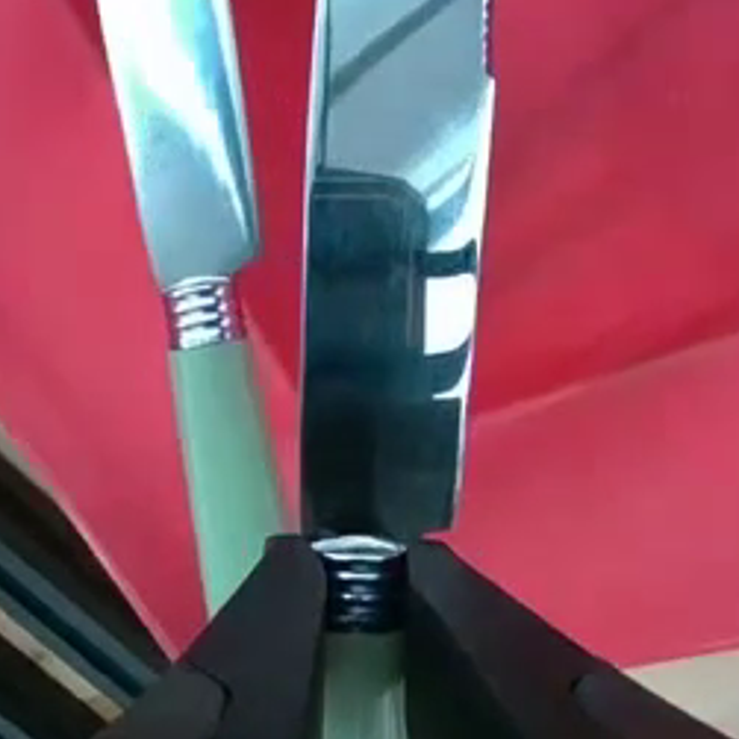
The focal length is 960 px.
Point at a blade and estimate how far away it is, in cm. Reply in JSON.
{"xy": [398, 69], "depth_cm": 9.7}
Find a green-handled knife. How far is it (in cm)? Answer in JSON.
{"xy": [163, 7], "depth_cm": 12.2}
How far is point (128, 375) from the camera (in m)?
0.153
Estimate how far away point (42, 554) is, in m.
0.224
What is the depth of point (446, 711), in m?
0.084
